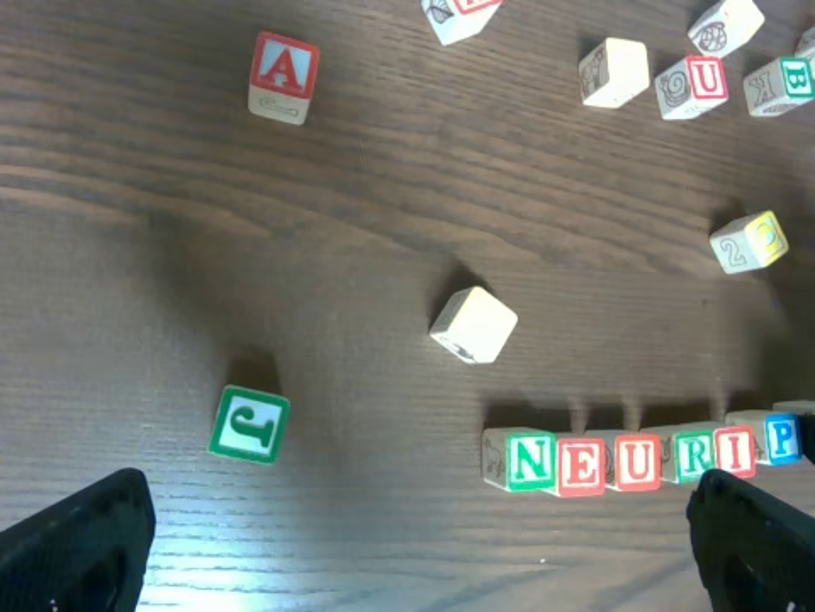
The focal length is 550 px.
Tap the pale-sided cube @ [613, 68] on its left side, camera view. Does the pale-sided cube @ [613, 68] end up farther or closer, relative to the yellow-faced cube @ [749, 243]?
Closer
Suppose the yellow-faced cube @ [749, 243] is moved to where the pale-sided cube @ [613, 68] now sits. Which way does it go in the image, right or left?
Left
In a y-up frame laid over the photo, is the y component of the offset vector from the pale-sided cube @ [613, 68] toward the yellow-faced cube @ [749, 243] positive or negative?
Negative
